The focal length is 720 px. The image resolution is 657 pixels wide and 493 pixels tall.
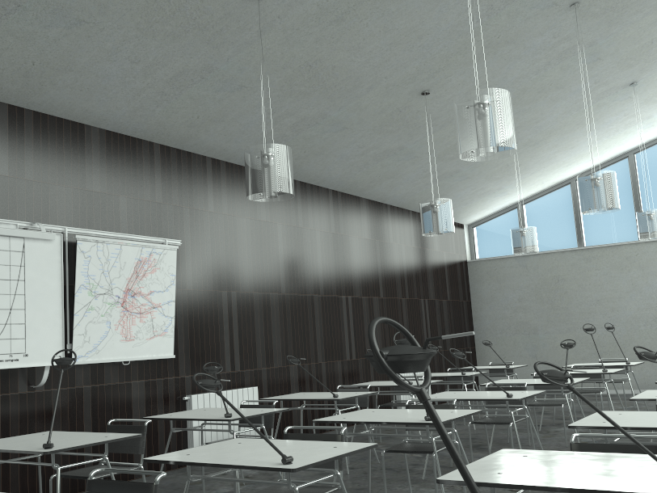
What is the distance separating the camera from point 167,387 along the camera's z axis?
6.96m

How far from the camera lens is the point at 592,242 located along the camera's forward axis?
41.9 feet

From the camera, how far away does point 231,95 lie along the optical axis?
6.91 m

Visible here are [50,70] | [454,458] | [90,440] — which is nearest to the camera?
[454,458]

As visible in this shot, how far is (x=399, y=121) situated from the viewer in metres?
8.60

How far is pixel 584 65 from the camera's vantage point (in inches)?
343

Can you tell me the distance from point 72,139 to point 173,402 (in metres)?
2.67

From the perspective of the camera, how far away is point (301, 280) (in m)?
9.09

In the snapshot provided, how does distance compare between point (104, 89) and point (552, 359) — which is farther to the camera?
point (552, 359)

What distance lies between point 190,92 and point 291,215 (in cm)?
279

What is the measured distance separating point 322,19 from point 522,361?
8.70 meters

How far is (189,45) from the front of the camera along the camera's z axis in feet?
19.6

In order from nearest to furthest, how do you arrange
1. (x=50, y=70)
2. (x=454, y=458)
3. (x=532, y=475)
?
(x=454, y=458), (x=532, y=475), (x=50, y=70)

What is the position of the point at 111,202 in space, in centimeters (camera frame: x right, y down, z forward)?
(-203, -41, 670)

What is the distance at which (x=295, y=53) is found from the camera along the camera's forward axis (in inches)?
259

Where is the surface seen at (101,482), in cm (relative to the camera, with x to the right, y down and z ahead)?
(-90, 94, 282)

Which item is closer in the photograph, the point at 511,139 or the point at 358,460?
the point at 511,139

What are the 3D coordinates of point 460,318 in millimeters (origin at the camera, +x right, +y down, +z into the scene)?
(2412, 1311, 13130)

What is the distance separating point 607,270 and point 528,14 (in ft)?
21.3

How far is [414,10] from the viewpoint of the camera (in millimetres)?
6528

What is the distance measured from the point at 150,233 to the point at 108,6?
2418 millimetres

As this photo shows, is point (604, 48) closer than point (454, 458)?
No

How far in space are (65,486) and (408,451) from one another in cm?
299
